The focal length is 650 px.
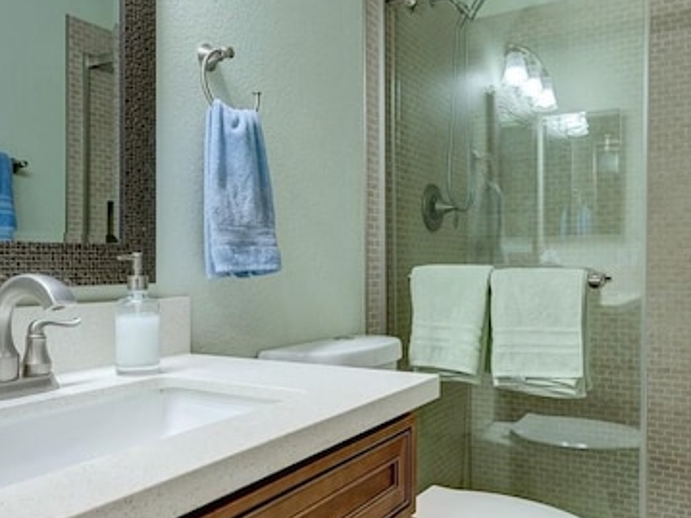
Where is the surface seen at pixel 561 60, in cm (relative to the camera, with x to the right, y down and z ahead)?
(67, -61, 204)

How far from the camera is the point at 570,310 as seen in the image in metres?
1.79

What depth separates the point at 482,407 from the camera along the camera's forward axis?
2151 mm

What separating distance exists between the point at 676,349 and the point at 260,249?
180 cm

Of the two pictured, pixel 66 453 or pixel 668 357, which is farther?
pixel 668 357

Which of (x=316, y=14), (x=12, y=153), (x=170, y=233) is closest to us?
(x=12, y=153)

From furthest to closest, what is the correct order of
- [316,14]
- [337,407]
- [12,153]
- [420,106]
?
[420,106], [316,14], [12,153], [337,407]

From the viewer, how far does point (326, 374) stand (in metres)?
1.06

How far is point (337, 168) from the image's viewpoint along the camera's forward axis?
1880 mm

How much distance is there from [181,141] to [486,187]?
1.15 meters

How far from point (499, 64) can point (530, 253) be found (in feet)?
2.07

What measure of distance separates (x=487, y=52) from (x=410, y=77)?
0.85ft

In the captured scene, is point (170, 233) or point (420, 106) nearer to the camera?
point (170, 233)

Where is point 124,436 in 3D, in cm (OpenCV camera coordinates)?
(-34, 27, 97)

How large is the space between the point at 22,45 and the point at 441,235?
1.41 m

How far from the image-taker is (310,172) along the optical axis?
1750 mm

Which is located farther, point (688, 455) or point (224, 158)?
point (688, 455)

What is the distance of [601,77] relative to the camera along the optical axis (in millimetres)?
1973

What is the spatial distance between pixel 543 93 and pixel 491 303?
0.71 m

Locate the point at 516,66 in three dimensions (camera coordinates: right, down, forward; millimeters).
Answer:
(551, -616, 2112)

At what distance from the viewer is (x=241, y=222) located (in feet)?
4.31

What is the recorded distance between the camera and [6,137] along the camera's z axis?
103 cm

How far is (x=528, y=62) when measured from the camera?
6.89ft
